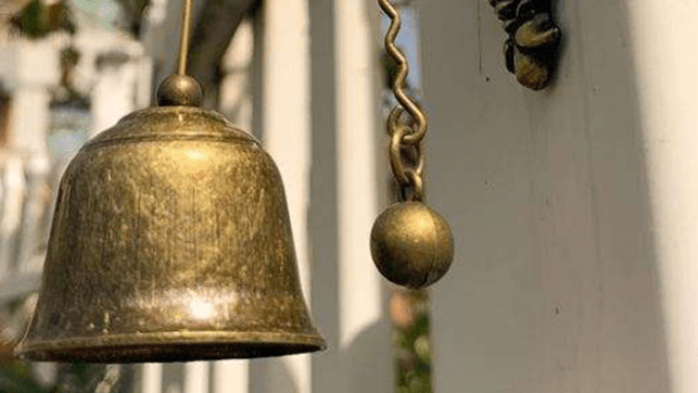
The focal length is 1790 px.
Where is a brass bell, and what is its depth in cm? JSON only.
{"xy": [170, 245], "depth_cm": 39.3}
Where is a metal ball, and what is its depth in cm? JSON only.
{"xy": [411, 244], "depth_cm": 33.9}
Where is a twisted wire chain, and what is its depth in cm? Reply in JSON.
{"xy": [407, 108], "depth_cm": 34.7}
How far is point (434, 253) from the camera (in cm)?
33.9
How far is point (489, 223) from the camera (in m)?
0.392
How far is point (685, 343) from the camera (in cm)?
30.9
